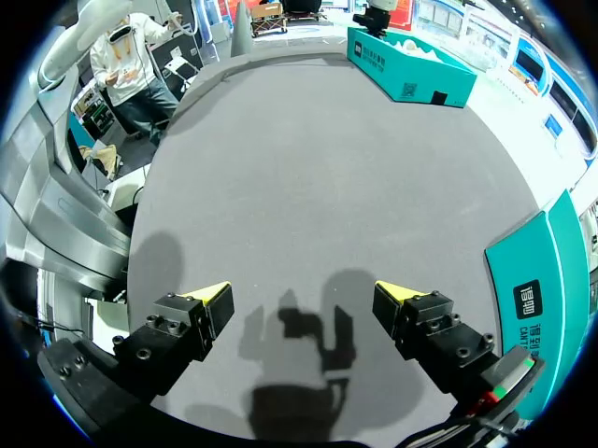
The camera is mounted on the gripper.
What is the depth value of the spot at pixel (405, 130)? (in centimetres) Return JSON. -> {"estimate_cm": 35.1}
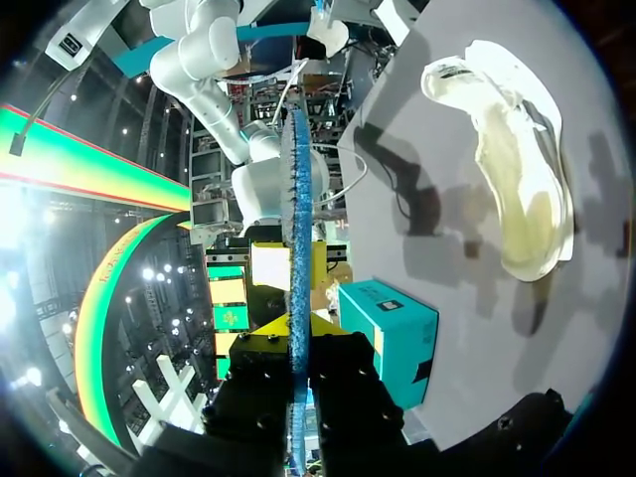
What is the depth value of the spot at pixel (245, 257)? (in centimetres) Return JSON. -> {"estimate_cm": 19.1}
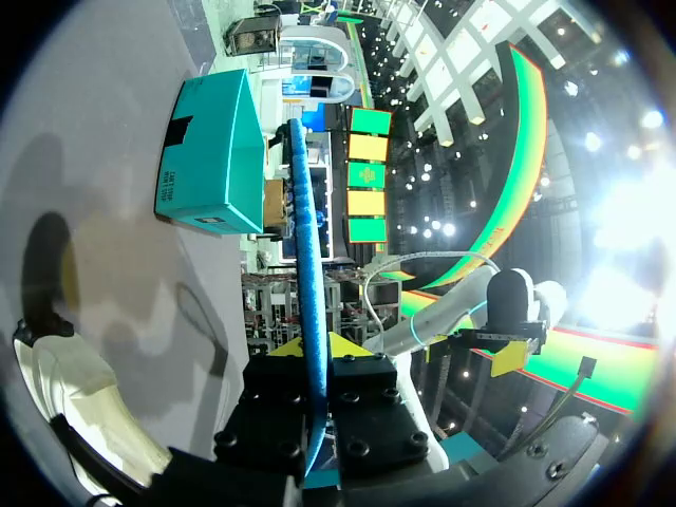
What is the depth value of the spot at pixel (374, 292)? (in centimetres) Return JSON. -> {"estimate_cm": 247.3}
